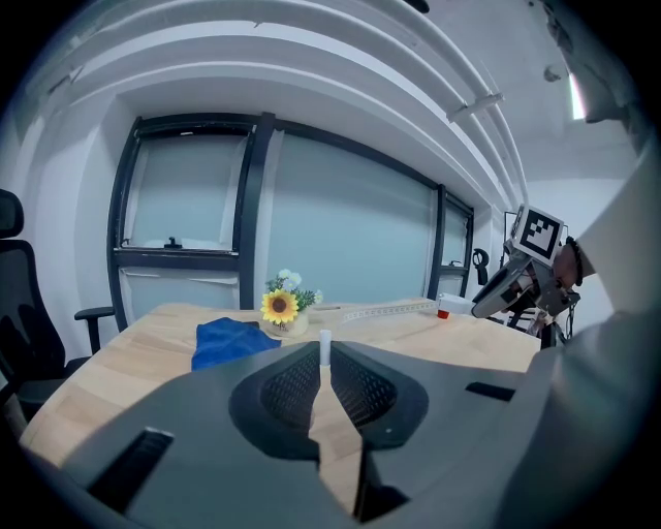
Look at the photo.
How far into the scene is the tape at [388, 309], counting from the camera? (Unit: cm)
Depth: 67.6 centimeters.

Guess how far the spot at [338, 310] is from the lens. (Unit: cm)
63.5 centimeters from the camera.

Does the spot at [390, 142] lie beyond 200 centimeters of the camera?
no

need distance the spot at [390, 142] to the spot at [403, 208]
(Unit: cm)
Roughly 56.0 centimeters.

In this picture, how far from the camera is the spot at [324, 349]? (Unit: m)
It's about 0.102 meters away.

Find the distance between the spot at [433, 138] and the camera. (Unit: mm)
I'd say 848 millimeters.

